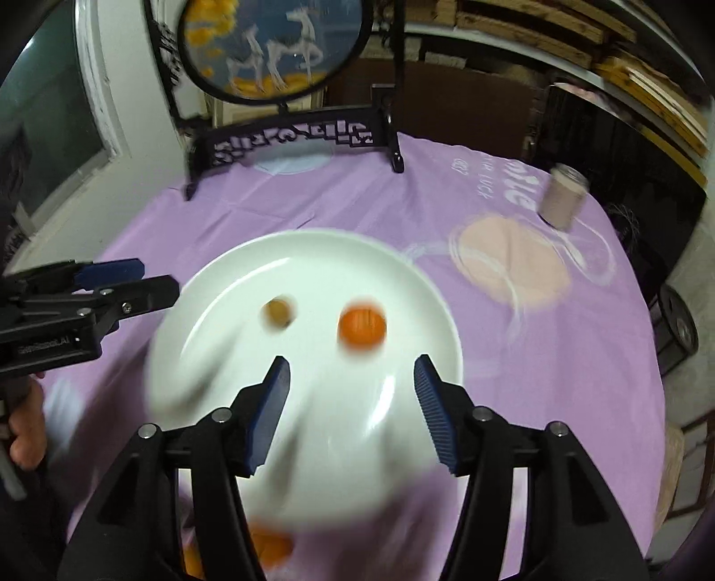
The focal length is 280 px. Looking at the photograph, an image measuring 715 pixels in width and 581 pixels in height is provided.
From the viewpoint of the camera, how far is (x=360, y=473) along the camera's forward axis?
0.516ft

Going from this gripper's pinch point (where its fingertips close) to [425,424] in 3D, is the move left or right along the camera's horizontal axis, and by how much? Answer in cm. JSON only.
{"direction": "right", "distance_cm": 4.8}

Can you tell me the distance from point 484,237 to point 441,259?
7.9cm

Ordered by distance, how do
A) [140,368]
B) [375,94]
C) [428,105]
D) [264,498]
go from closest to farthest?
[264,498], [140,368], [375,94], [428,105]

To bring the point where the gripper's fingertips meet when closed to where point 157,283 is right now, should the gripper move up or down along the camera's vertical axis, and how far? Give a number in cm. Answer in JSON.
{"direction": "up", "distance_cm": 4.1}

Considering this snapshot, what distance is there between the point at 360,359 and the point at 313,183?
29.5cm

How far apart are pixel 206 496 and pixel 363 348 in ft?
0.590

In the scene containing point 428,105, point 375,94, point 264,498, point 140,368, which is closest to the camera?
point 264,498

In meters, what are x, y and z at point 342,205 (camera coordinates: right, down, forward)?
(-0.016, -0.116, 0.355)

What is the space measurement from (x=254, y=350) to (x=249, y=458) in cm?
17.2

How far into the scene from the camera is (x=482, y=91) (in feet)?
2.359

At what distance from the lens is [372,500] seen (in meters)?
0.131

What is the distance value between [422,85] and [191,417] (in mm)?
1135

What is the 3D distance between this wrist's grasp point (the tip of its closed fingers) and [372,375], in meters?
0.086

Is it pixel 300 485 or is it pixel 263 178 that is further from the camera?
pixel 263 178

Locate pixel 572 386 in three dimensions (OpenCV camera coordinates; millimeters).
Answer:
(206, 88, 186)

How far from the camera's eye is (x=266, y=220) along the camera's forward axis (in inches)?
13.64

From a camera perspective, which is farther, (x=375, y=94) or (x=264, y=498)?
(x=375, y=94)

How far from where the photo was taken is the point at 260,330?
235 mm

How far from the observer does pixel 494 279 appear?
26.9cm

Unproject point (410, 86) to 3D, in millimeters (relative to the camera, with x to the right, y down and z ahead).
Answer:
(211, -776, 811)

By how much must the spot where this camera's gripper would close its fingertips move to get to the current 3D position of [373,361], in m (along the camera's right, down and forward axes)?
(0.014, 0.019, 0.087)

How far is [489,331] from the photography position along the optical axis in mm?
233

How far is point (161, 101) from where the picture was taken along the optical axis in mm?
816

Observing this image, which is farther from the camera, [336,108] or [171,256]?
[336,108]

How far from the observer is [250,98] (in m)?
0.343

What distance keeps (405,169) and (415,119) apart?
2.234ft
